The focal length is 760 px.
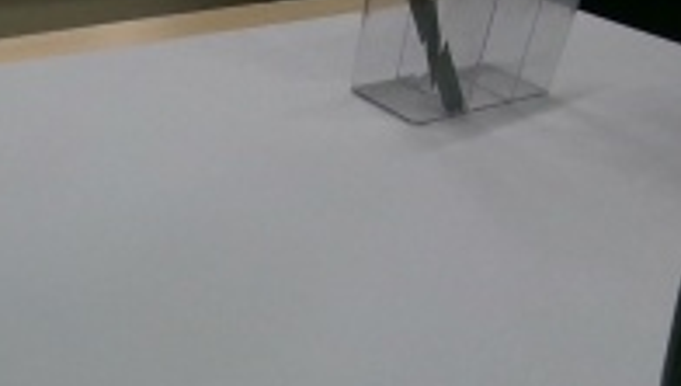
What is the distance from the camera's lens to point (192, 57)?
483mm

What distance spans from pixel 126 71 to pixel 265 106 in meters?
0.090

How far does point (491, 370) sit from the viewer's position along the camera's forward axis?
0.875ft

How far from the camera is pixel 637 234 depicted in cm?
36.9

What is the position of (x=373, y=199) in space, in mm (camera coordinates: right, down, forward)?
(14, 4, 357)

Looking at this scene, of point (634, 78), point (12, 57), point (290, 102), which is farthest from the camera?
point (634, 78)

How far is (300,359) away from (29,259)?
0.366 feet

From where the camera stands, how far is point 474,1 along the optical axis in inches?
16.52

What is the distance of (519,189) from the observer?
1.279 ft

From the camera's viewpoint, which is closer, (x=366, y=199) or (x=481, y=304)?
(x=481, y=304)

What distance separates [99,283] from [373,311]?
0.103 meters

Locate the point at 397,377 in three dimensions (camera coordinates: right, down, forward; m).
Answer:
(0.019, 0.062, 0.254)

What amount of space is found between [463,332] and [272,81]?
23.6 centimetres

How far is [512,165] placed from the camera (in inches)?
16.24

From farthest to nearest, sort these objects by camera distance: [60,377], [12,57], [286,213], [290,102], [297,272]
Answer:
[12,57], [290,102], [286,213], [297,272], [60,377]

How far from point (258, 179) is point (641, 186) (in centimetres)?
20.1

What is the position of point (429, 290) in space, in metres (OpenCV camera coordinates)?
(0.034, 0.039, 0.302)

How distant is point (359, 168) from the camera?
38.3 cm

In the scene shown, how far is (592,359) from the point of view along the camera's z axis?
281mm

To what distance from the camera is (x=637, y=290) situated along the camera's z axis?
0.328 metres

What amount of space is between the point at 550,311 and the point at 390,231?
0.240ft

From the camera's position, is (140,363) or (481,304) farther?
(481,304)

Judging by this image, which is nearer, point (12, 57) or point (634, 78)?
point (12, 57)
